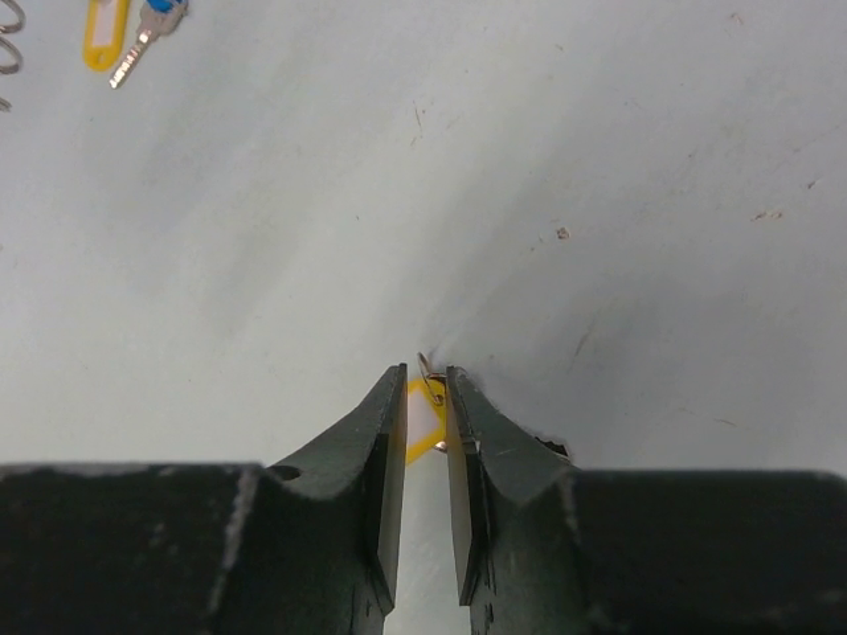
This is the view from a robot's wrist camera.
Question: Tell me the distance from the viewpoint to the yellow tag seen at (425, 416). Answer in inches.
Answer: 6.8 inches, roughly.

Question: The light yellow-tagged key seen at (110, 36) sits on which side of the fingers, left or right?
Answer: Confirmed: left.

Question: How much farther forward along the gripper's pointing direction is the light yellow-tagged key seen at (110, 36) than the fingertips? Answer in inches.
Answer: Approximately 7.3 inches.

